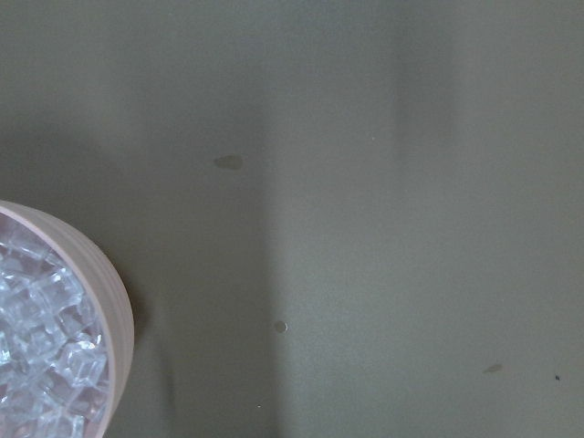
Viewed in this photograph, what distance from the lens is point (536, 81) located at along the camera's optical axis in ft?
0.993

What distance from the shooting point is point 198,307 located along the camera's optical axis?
0.341 m

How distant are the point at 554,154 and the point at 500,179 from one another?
0.136 ft

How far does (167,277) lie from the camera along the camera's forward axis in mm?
340

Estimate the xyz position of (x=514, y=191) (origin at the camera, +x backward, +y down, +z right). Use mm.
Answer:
(-313, -20, 164)

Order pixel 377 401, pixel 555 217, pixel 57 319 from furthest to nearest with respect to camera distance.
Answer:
1. pixel 377 401
2. pixel 555 217
3. pixel 57 319

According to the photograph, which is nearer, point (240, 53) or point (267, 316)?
point (240, 53)

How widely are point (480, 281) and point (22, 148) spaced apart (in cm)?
37.4

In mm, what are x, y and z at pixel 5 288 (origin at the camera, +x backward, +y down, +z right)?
(-287, 49, -196)

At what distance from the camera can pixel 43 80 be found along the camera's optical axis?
0.328m

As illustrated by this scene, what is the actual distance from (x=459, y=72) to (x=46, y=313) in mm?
337

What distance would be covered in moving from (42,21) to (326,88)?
22.4cm

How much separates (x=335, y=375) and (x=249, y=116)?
21.6 cm

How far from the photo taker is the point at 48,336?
0.289 metres

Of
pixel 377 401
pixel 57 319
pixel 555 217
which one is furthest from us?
pixel 377 401

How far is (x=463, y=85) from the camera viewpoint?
1.006 feet

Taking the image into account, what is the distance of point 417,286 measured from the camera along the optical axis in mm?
326

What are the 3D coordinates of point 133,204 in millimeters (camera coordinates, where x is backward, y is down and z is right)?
(-335, -10, -126)

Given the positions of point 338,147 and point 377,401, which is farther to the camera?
point 377,401

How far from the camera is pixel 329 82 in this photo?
1.028 feet

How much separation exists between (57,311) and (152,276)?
72mm

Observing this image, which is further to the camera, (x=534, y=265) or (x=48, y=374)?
(x=534, y=265)

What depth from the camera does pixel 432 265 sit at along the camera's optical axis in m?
0.324
